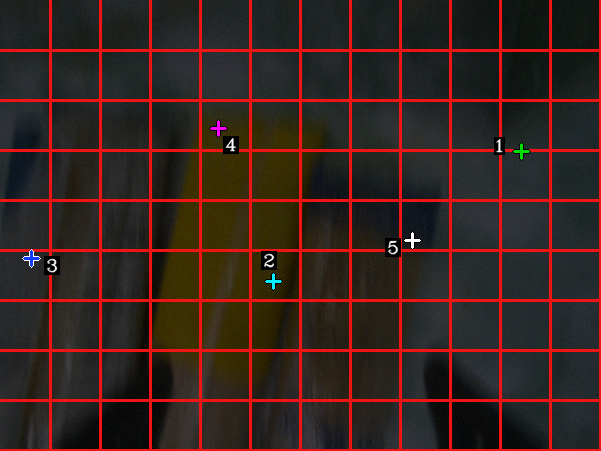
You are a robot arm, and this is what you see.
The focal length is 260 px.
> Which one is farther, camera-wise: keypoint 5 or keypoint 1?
Keypoint 1
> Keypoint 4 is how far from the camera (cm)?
16.5 cm
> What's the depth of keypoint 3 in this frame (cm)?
13.5 cm
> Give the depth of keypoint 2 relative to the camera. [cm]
14.8 cm
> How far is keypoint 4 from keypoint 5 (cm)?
13.2 cm
